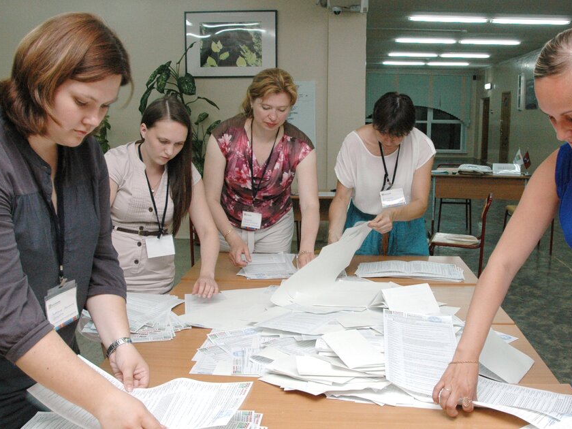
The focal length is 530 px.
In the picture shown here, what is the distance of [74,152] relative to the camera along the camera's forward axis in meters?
1.14

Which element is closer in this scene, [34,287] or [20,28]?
[34,287]

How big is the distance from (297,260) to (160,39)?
14.2ft

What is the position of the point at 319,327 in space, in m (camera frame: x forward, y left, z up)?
(1.53, -0.10, -0.32)

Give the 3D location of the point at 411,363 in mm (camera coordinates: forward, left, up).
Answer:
(1279, -304, -359)

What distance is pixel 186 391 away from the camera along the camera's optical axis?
45.7 inches

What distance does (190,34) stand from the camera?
18.7 ft

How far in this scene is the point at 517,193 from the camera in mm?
5608

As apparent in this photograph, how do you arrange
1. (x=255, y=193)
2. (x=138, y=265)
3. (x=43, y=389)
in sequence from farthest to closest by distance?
(x=255, y=193) → (x=138, y=265) → (x=43, y=389)

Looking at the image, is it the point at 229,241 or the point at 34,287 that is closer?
the point at 34,287

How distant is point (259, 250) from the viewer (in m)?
2.54

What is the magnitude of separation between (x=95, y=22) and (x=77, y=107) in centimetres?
16

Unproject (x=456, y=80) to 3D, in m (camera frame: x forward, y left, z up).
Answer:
(17.05, -5.51, 4.34)

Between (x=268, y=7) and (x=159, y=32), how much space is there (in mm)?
1202

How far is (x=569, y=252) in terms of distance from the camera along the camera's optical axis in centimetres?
563

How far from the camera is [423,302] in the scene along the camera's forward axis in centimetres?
170

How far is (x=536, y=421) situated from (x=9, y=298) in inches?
39.0

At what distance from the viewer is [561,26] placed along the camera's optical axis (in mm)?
9087

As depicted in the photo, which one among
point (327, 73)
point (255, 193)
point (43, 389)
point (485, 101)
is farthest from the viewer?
point (485, 101)

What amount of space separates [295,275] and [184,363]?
535mm

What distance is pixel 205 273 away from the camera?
1965mm

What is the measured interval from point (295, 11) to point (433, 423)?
518 cm

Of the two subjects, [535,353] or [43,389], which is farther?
[535,353]
